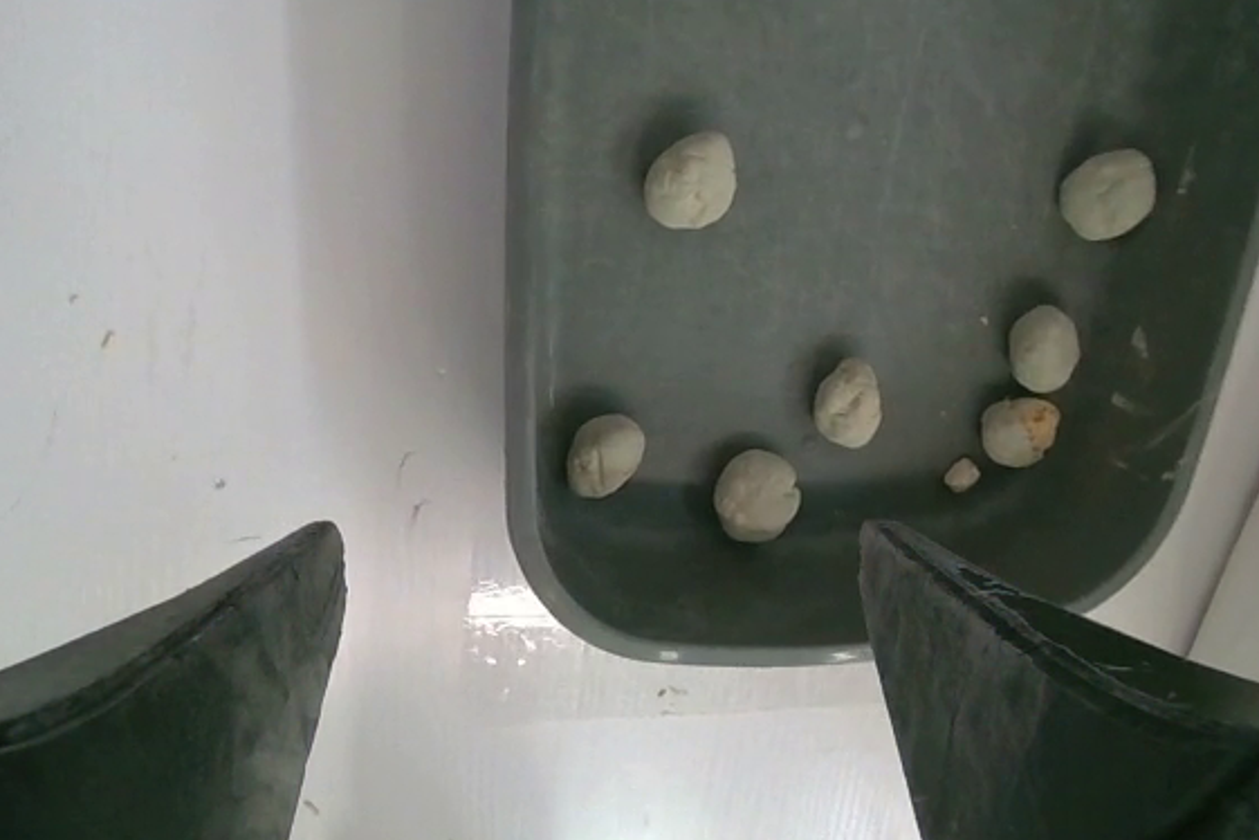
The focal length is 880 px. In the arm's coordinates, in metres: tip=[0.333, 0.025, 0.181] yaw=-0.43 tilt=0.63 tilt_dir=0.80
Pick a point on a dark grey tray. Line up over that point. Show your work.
Dark grey tray: pixel (907, 61)
Where the gripper would land: (516, 400)
Gap right in the image: about 0.151 m
Gap up in the image: about 0.099 m
Image right, in the arm's axes = (cos(yaw), sin(yaw)) = (cos(-0.43), sin(-0.43)) = (0.909, -0.417)
Image up, in the arm's axes = (-sin(yaw), cos(yaw)) = (0.417, 0.909)
Move = gap right * image right + gap up * image up = 0.151 * (0.909, -0.417) + 0.099 * (0.417, 0.909) = (0.179, 0.027) m
New position = tip + move = (0.333, 0.025) + (0.179, 0.027) = (0.512, 0.052) m
Distance to move = sqrt(0.179^2 + 0.027^2) = 0.181 m
Lined up before the move (within 0.02 m)? 0.181 >= 0.02, so no
